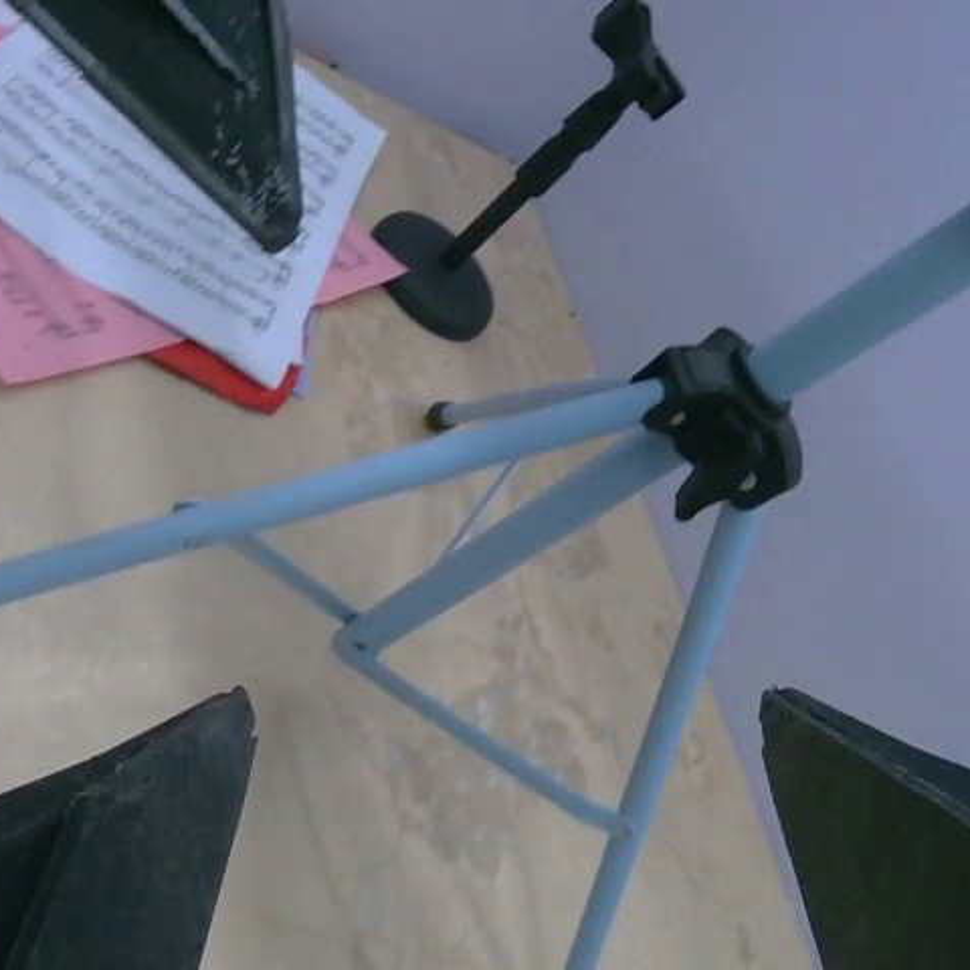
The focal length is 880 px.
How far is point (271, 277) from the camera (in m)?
0.533
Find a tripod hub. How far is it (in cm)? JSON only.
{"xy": [718, 425], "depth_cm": 26.2}
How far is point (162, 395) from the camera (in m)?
0.446
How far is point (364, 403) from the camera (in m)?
0.550
